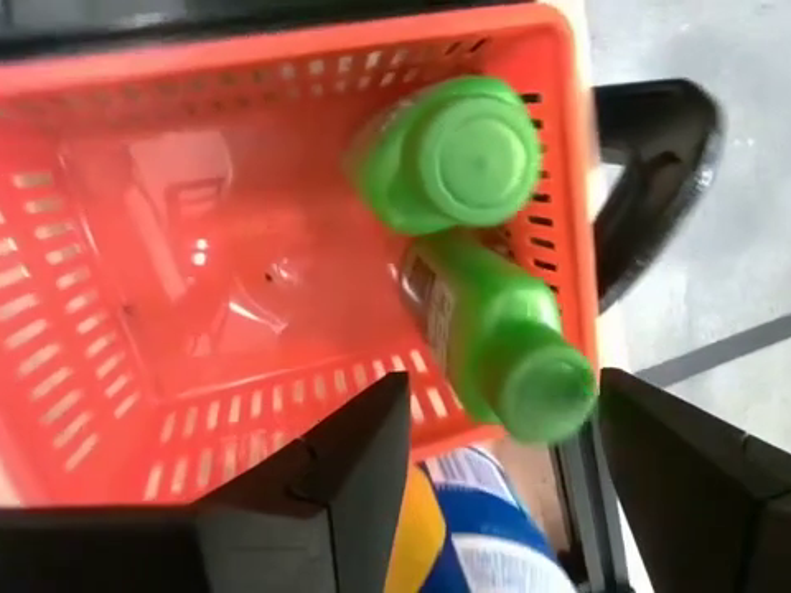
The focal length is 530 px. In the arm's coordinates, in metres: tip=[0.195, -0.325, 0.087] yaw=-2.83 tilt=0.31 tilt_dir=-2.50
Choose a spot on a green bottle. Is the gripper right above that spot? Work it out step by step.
Green bottle: at (491, 336)
Spot straight below the gripper: (512, 386)
Error right in the image ~ -0.002 m
Error up in the image ~ 0.008 m
Image right, in the arm's axes = (cos(yaw), sin(yaw)) = (cos(-2.83), sin(-2.83)) = (-0.952, -0.307)
Image up, in the arm's axes = (-sin(yaw), cos(yaw)) = (0.307, -0.952)
Move = error right * image right + error up * image up = -0.002 * (-0.952, -0.307) + 0.008 * (0.307, -0.952) = (0.004, -0.007) m
Goal = tip + move = (0.195, -0.325) + (0.004, -0.007) = (0.199, -0.332) m
Length of the move = sqrt(0.004**2 + (-0.007)**2) = 0.008 m
Lined up (within 0.02 m)? 0.008 < 0.02, so yes
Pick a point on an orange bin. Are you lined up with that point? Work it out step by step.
Orange bin: at (106, 262)
Spot straight below the gripper: (512, 386)
Error right in the image ~ -0.098 m
Error up in the image ~ 0.014 m
Image right, in the arm's axes = (cos(yaw), sin(yaw)) = (cos(-2.83), sin(-2.83)) = (-0.952, -0.307)
Image up, in the arm's axes = (-sin(yaw), cos(yaw)) = (0.307, -0.952)
Move = error right * image right + error up * image up = -0.098 * (-0.952, -0.307) + 0.014 * (0.307, -0.952) = (0.098, 0.017) m
Goal = tip + move = (0.195, -0.325) + (0.098, 0.017) = (0.293, -0.308) m
Length of the move = sqrt(0.098**2 + 0.017**2) = 0.099 m
Lined up (within 0.02 m)? 0.099 >= 0.02, so no
